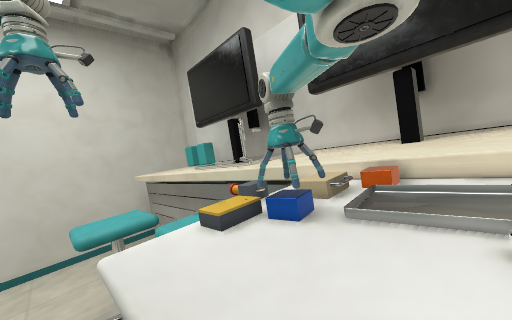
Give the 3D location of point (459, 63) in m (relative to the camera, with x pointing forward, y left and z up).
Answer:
(1.179, -1.111, 0.527)

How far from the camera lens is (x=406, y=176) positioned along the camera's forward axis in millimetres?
647

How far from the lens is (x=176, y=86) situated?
3.682m

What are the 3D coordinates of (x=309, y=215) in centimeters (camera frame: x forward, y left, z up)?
(47.6, -11.8, -12.2)

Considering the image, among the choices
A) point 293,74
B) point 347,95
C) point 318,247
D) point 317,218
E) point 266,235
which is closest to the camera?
point 318,247

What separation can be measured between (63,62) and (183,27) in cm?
162.3

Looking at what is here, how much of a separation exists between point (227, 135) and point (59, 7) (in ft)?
7.561

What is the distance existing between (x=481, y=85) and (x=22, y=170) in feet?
13.070

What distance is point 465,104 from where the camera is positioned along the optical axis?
1.186 m

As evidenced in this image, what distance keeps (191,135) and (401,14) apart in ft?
11.979

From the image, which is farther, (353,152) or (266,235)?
(353,152)

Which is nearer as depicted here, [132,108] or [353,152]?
[353,152]

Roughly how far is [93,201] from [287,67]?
10.834ft

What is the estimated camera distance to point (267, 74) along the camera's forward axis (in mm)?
464

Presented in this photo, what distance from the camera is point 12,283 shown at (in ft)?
7.405

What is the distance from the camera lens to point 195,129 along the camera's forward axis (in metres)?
3.512

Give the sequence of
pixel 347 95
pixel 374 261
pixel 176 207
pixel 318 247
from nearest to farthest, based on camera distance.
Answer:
pixel 374 261, pixel 318 247, pixel 347 95, pixel 176 207

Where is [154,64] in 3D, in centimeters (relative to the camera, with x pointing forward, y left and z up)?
(345.4, 162.3, 152.7)

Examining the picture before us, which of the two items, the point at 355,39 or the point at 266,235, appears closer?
the point at 355,39

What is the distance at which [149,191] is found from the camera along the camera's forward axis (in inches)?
101.96

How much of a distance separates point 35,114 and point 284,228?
132.57 inches

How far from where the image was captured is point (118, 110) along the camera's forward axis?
3057 mm

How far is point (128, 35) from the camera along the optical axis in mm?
3222
